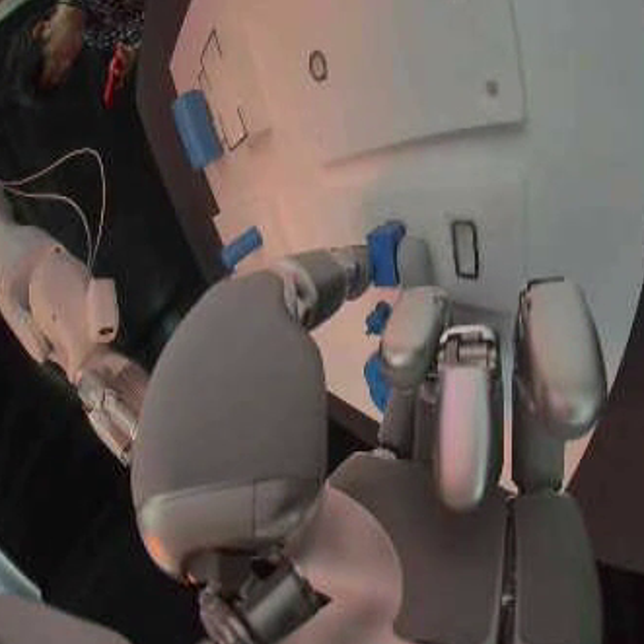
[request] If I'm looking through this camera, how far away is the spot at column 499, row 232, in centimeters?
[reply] 8.9 cm
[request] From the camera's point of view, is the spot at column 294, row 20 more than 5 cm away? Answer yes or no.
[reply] yes
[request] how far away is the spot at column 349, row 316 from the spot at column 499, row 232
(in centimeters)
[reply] 13.8 cm
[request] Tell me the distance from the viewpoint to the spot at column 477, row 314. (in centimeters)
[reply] 11.7 cm
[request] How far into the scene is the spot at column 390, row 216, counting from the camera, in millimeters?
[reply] 127 mm
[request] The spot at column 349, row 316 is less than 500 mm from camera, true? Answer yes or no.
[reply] yes
